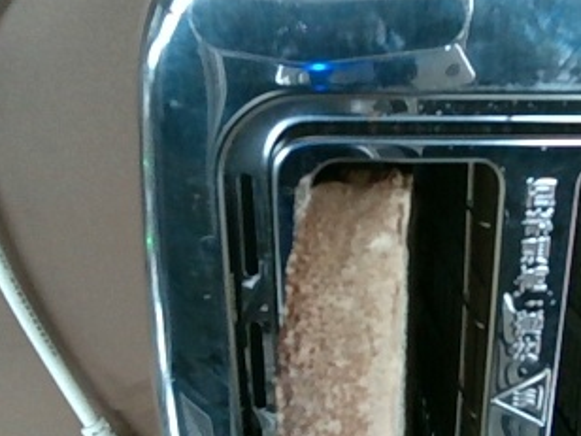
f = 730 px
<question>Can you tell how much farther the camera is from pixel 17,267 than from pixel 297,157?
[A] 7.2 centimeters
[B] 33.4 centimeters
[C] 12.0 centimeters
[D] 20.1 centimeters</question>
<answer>D</answer>
